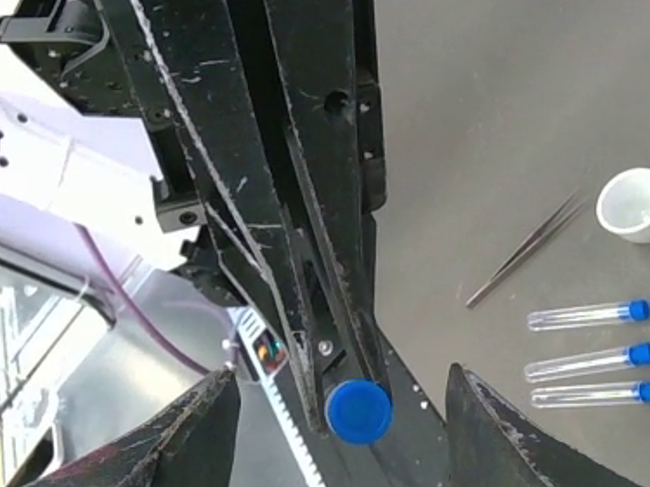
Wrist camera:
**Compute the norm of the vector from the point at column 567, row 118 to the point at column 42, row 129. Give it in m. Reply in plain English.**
distance from the point at column 567, row 118 to the point at column 42, row 129 is roughly 0.398 m

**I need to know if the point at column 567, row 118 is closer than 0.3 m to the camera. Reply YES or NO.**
NO

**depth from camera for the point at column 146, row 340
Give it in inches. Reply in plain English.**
From the lens, the point at column 146, row 340 is about 33.2 in away.

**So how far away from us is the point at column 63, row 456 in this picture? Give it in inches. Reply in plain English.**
The distance from the camera to the point at column 63, row 456 is 33.5 in.

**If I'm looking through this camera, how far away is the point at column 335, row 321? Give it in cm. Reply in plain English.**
The point at column 335, row 321 is at a depth of 17.5 cm.

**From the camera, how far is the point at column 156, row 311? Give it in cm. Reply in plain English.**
From the lens, the point at column 156, row 311 is about 85.6 cm away.

